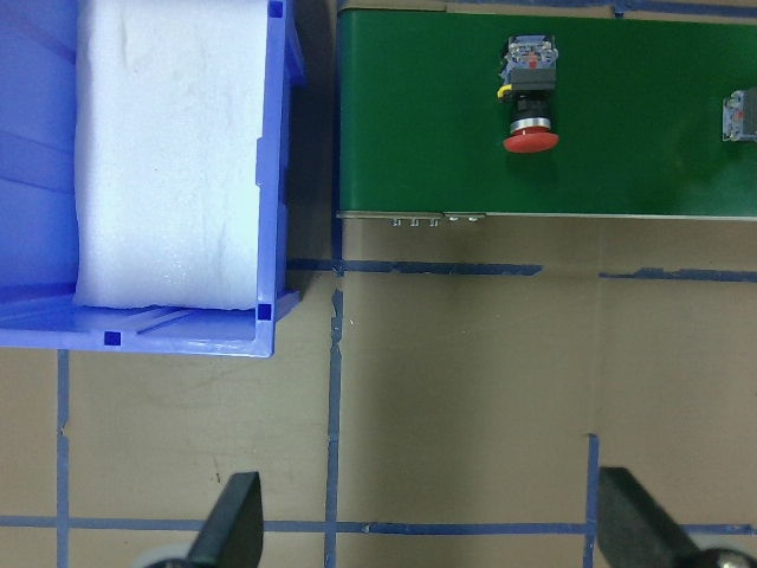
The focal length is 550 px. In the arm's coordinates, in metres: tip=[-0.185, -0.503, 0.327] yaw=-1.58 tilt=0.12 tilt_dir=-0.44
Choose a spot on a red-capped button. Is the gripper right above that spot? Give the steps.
Red-capped button: pixel (531, 141)
Where the gripper would land: (381, 348)
Gap right in the picture ~ 0.107 m
Gap up in the picture ~ 0.158 m
Picture right, in the arm's axes = (cos(yaw), sin(yaw)) = (cos(-1.58), sin(-1.58)) = (-0.009, -1.000)
Picture up, in the arm's axes = (-sin(yaw), cos(yaw)) = (1.000, -0.009)
Move = gap right * picture right + gap up * picture up = 0.107 * (-0.009, -1.000) + 0.158 * (1.000, -0.009) = (0.157, -0.108) m
Target = tip + move = (-0.185, -0.503) + (0.157, -0.108) = (-0.028, -0.611) m
Length of the move = sqrt(0.157**2 + (-0.108)**2) = 0.191 m
Lined up (within 0.02 m)? 0.191 >= 0.02, so no
